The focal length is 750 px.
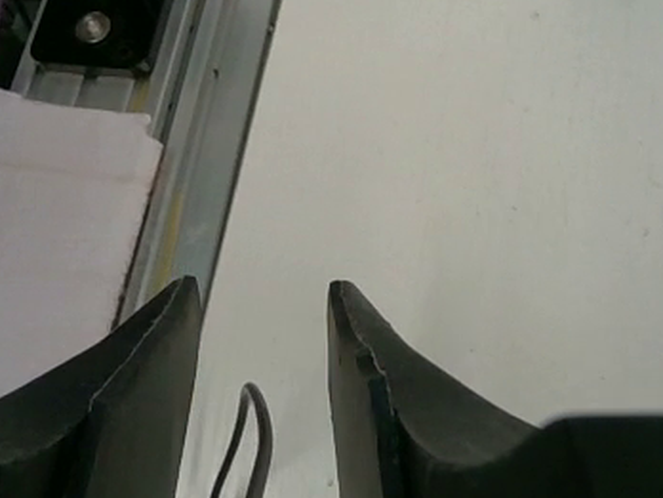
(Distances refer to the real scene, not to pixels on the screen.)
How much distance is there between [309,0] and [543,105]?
0.14m

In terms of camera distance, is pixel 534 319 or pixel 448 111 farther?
pixel 448 111

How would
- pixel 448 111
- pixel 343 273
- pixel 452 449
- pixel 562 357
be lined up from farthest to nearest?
1. pixel 448 111
2. pixel 343 273
3. pixel 562 357
4. pixel 452 449

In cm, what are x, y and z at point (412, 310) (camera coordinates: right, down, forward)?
(3.6, 2.7, 33.7)

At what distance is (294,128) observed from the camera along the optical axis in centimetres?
37.3

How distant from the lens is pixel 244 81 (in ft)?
1.27

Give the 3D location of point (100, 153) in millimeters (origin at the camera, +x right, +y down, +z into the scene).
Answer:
(-120, -49, 380)

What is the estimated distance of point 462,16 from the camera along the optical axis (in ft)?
1.26

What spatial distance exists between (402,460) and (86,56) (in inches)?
14.59

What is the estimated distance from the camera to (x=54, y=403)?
3.34 inches

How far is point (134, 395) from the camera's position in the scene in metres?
0.10

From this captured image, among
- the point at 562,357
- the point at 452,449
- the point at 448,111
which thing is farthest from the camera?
the point at 448,111

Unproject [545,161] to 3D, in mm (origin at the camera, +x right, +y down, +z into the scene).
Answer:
(100, -42, 354)

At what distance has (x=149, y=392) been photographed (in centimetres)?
10.6

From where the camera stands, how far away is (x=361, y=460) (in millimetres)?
104

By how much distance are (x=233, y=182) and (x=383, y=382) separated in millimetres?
284

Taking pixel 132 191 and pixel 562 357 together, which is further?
pixel 132 191

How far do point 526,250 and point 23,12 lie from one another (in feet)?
1.00

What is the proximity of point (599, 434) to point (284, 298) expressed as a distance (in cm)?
31.0

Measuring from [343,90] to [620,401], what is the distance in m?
0.19

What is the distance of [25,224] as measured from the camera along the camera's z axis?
370 mm

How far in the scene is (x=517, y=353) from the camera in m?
0.33
